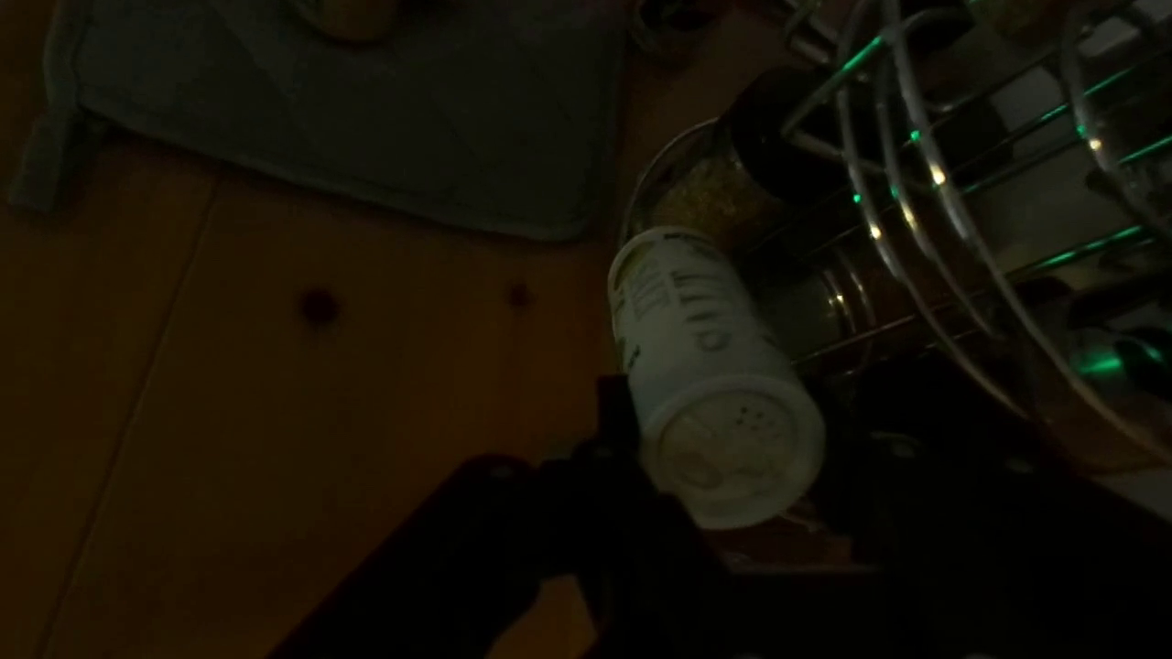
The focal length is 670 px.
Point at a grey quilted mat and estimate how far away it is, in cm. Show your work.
Pixel: (413, 156)
Edge pixels: (37, 120), (614, 120)
Size in the image = 614 - 37 = 577 px
Actual size: about 21.5 cm
Distance = focal length * actual size / size in the image = 670 * 21.5 / 577 = 25.0 cm
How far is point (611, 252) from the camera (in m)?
0.300
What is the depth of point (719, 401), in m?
0.140
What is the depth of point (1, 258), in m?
0.210
